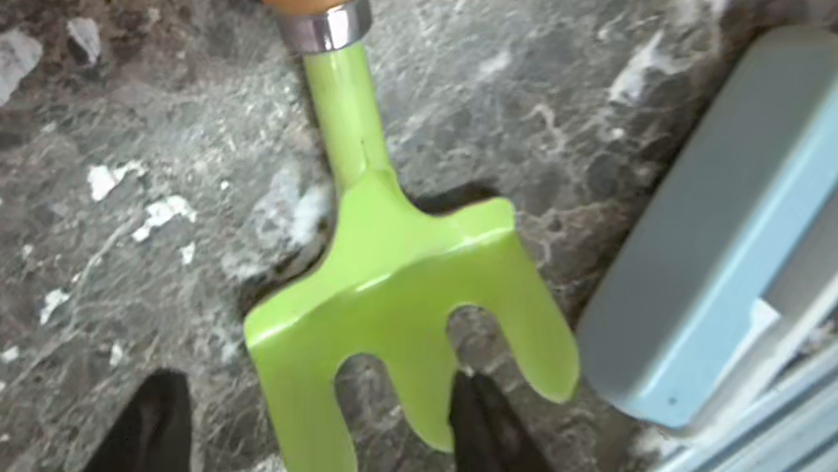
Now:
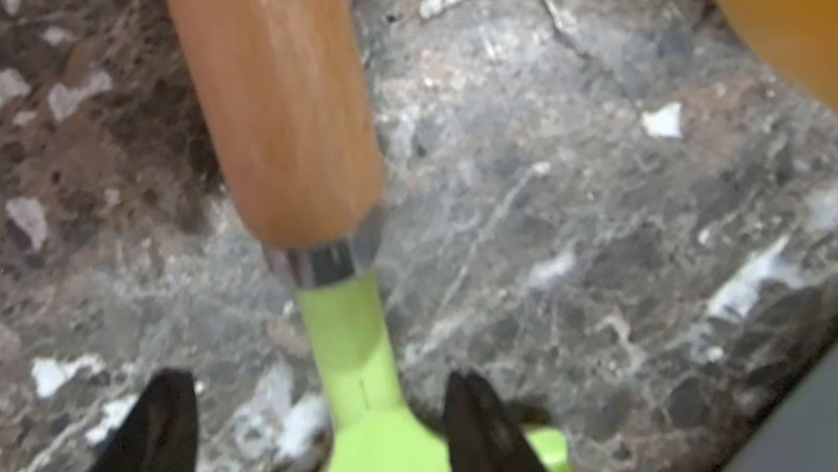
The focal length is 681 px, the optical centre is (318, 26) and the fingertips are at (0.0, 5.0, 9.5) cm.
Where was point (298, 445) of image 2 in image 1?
[305, 233]
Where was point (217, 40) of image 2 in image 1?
out of view
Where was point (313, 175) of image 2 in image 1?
out of view
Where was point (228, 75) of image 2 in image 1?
out of view
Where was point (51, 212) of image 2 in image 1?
[104, 30]
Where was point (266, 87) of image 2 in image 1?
out of view
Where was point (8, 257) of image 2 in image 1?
[68, 72]
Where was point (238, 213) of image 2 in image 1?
out of view
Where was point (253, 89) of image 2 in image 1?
out of view
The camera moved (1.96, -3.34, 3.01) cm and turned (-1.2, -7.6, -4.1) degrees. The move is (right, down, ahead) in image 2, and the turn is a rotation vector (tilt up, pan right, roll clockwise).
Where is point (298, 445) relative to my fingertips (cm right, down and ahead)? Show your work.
Same point in image 1: (305, 233)
Lens distortion: small
Without the rotation = (305, 233) rotated by (1.2, 7.6, 4.1) degrees = (381, 220)
Shift in y = 220 - 445 = -225 px
Pixels from centre = 220 - 26 = 194 px
Depth = (focal length * move down - pixels from centre * move ahead) / shift = (681 * (-3.34) - 194 * 3.01) / (-225) = (-2274.54 - 583.94) / (-225) = -2858.48 / (-225) = 12.7 cm
Right of the camera: about -0.4 cm
Down from the camera: about 7.3 cm
From the fingertips = (right, down, depth) - fingertips = (-0.4, 7.3, 12.7) - (0.0, 5.0, 9.5) = (-0.4, 2.3, 3.2) cm
Would the fingertips close on that exact spot? no
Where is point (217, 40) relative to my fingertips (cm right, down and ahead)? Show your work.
Same point in image 1: out of view, so can't triangulate
Estimated depth: about 8.4 cm
Right of the camera = (x - centre x) * depth / focal length = (217 - 318) * 8.4 / 681 = -1.2 cm
Down from the camera = (y - centre y) * depth / focal length = (40 - 26) * 8.4 / 681 = 0.2 cm
From the fingertips = (right, down, depth) - fingertips = (-1.2, 0.2, 8.4) - (0.0, 5.0, 9.5) = (-1.2, -4.8, -1.1) cm
Would the fingertips close on that exact spot? no
